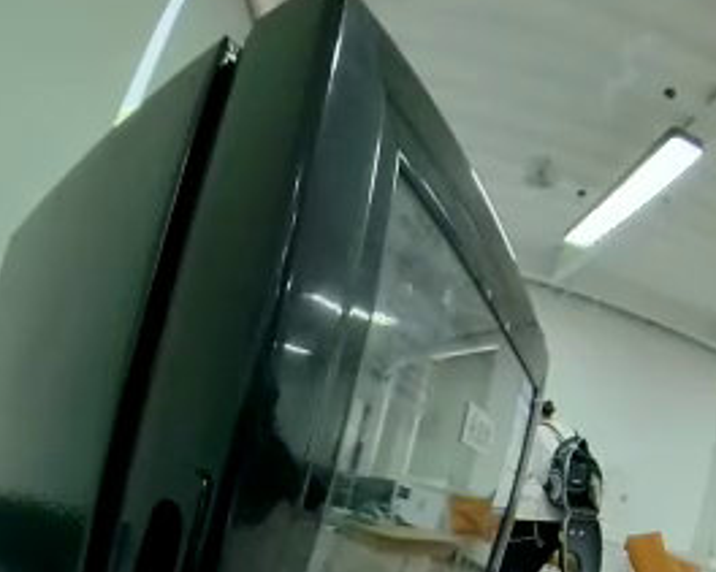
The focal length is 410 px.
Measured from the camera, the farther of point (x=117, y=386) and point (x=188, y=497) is point (x=117, y=386).
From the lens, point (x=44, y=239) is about 19 centimeters away.
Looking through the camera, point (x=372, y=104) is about 15 centimeters away.
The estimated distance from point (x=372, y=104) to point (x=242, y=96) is 4 centimeters.
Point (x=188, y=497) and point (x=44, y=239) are 19 centimeters apart.
